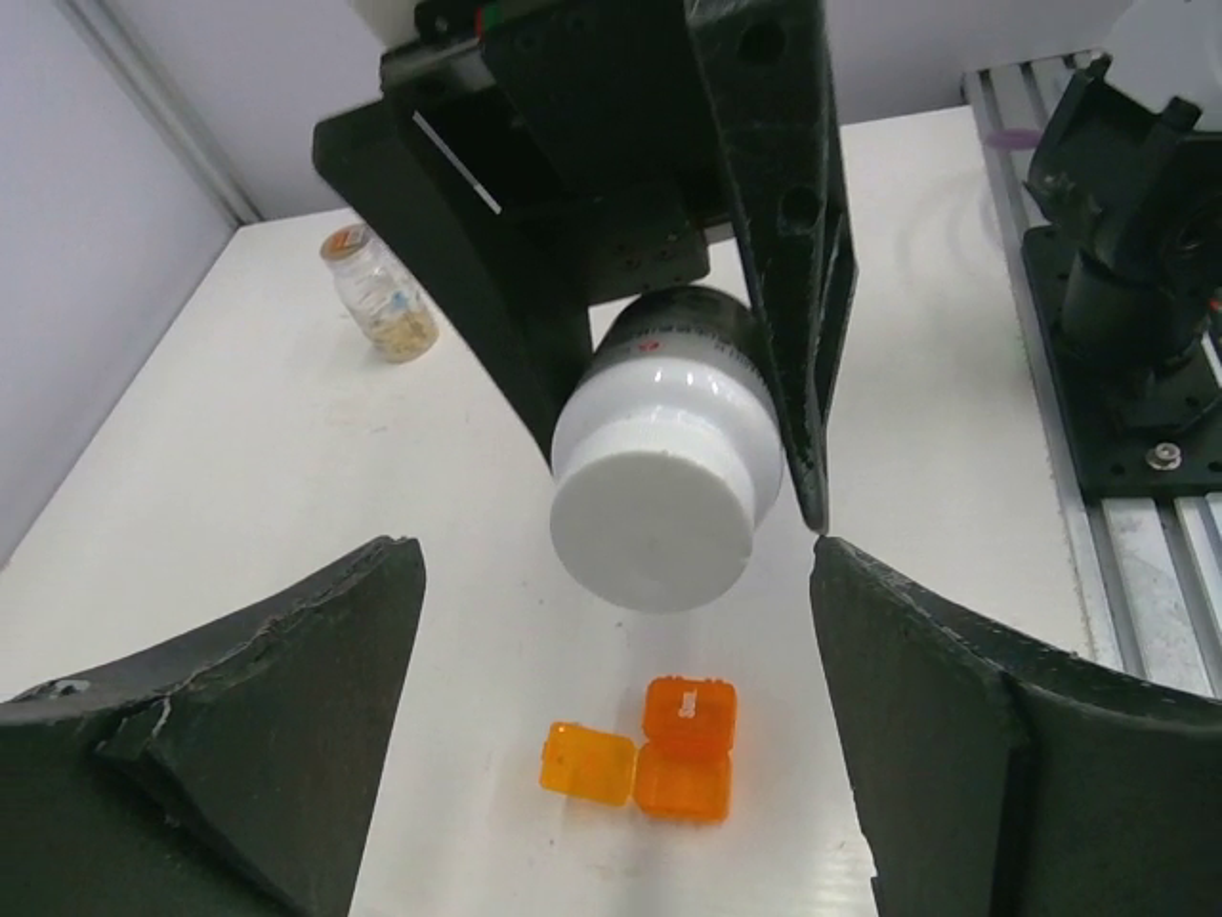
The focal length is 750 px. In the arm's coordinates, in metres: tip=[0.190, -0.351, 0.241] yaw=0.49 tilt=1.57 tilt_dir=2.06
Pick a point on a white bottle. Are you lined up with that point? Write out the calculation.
White bottle: at (669, 459)
Spot straight below the gripper: (612, 556)
Gap right in the image ~ 0.016 m
Gap up in the image ~ 0.006 m
Image right, in the arm's axes = (cos(yaw), sin(yaw)) = (cos(0.49), sin(0.49)) = (0.882, 0.471)
Image up, in the arm's axes = (-sin(yaw), cos(yaw)) = (-0.471, 0.882)
Move = gap right * image right + gap up * image up = 0.016 * (0.882, 0.471) + 0.006 * (-0.471, 0.882) = (0.011, 0.013) m
New position = tip + move = (0.190, -0.351) + (0.011, 0.013) = (0.201, -0.338) m
Distance to move = sqrt(0.011**2 + 0.013**2) = 0.017 m
Lined up (within 0.02 m)? 0.017 < 0.02, so yes
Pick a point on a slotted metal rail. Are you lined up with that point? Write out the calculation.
Slotted metal rail: at (1148, 554)
Spot straight below the gripper: (612, 556)
Gap right in the image ~ 0.189 m
Gap up in the image ~ 0.106 m
Image right, in the arm's axes = (cos(yaw), sin(yaw)) = (cos(0.49), sin(0.49)) = (0.882, 0.471)
Image up, in the arm's axes = (-sin(yaw), cos(yaw)) = (-0.471, 0.882)
Move = gap right * image right + gap up * image up = 0.189 * (0.882, 0.471) + 0.106 * (-0.471, 0.882) = (0.117, 0.183) m
New position = tip + move = (0.190, -0.351) + (0.117, 0.183) = (0.307, -0.168) m
Distance to move = sqrt(0.117**2 + 0.183**2) = 0.217 m
Lined up (within 0.02 m)? 0.217 >= 0.02, so no
